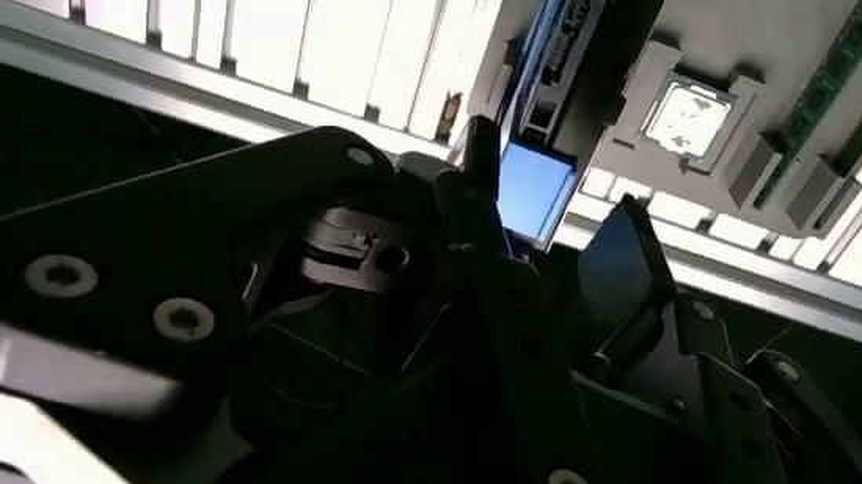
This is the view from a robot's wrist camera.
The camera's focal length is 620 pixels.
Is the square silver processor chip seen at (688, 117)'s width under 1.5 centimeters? no
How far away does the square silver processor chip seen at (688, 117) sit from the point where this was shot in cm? approx. 30.9 centimeters
